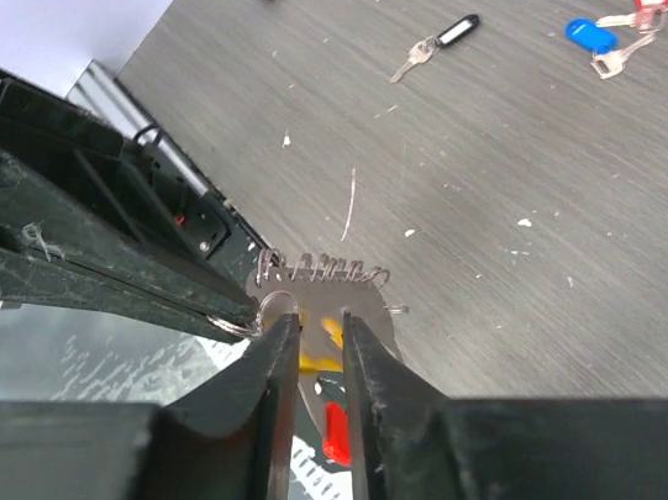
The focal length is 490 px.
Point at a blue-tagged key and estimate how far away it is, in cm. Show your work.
Location: (598, 40)
Opposite edges: (568, 23), (613, 49)
Apparent size = sqrt((613 - 568)^2 + (49 - 23)^2) = 52 px
True size ≈ 4.8 cm
Distance from the camera = focal length * true size / apparent size = 490 * 4.8 / 52 = 45.2 cm
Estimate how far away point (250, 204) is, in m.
0.569
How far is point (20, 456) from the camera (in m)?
0.032
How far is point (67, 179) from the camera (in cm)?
15.9
